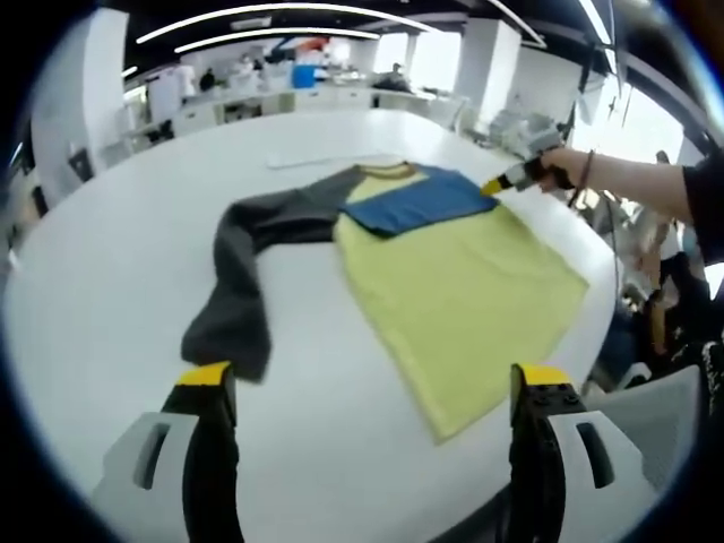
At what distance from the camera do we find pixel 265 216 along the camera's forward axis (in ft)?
0.91

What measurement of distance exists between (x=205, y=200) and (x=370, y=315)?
1.111ft

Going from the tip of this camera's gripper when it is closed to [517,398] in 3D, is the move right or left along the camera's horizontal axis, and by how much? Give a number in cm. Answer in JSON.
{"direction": "right", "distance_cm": 6.8}

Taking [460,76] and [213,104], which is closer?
[213,104]

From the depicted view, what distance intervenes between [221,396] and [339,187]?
1.160 feet

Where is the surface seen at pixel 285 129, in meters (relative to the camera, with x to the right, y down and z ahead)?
(-0.263, -0.422, 0.623)

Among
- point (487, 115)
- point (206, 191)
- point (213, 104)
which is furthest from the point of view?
point (487, 115)

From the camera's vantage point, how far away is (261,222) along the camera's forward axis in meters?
0.27

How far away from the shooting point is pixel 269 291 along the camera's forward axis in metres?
0.23

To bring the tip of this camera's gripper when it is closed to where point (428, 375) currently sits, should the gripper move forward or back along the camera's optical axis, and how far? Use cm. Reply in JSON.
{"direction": "forward", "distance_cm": 6.1}

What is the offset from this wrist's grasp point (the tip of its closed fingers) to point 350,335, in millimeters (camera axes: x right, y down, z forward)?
(-16, 10, 81)

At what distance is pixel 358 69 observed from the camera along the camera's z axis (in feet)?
13.68

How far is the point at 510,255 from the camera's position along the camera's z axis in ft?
1.03

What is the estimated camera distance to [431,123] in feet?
2.95

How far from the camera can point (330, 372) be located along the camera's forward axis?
0.18 metres

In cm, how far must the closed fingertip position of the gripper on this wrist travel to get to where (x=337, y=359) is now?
7.4

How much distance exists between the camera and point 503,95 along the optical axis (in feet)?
9.86

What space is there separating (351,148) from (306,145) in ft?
0.37

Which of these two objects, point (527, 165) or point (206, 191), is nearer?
point (527, 165)

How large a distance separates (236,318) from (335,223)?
0.17m

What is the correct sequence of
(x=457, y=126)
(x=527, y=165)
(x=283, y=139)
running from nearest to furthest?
(x=527, y=165) → (x=283, y=139) → (x=457, y=126)

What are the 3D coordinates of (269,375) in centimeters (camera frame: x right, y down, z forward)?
(-8.2, 8.8, 16.9)

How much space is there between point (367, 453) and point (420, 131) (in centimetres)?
88.2

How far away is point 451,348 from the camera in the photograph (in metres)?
0.20

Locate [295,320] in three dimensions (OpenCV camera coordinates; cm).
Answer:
(-6.8, 4.9, 20.8)

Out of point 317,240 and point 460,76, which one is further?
point 460,76

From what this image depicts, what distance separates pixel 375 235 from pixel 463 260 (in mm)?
116
